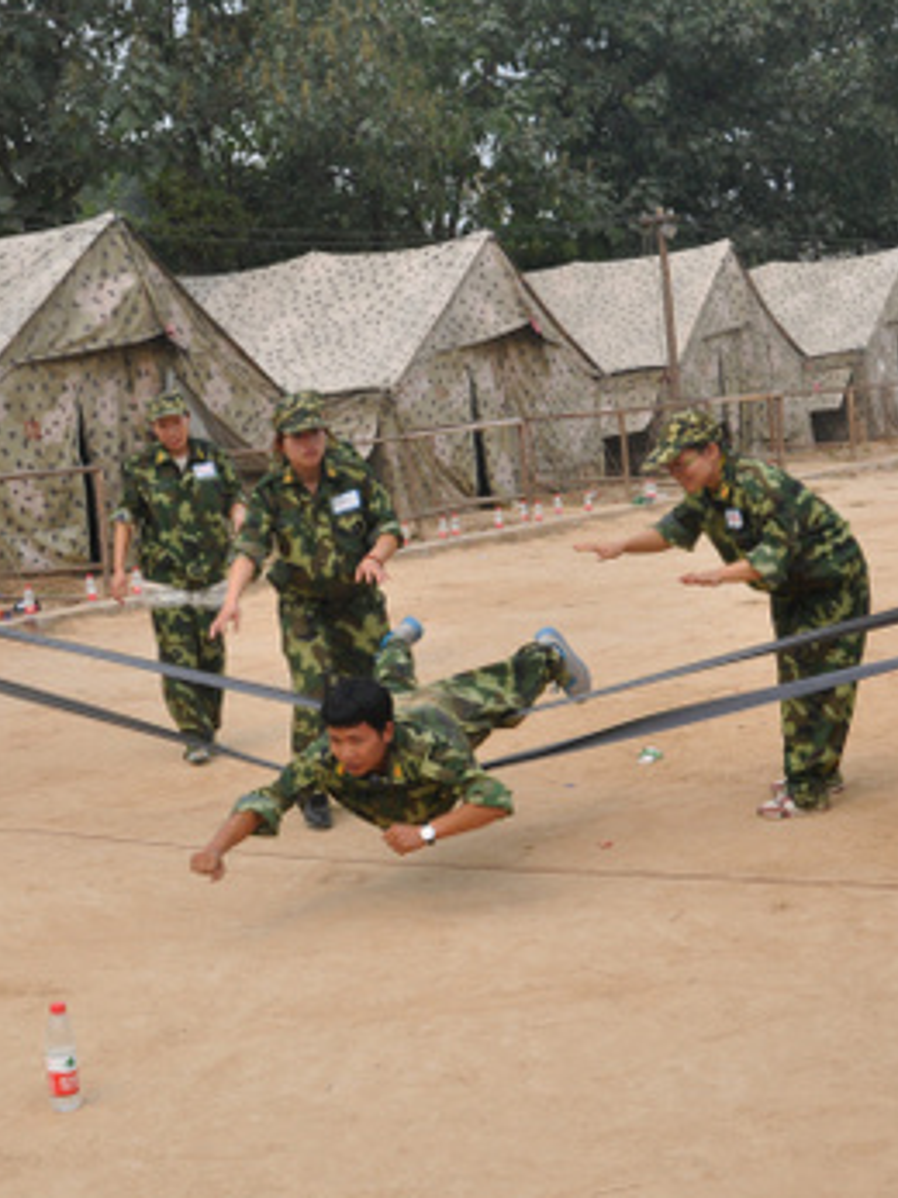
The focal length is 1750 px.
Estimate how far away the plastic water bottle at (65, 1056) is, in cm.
427.0
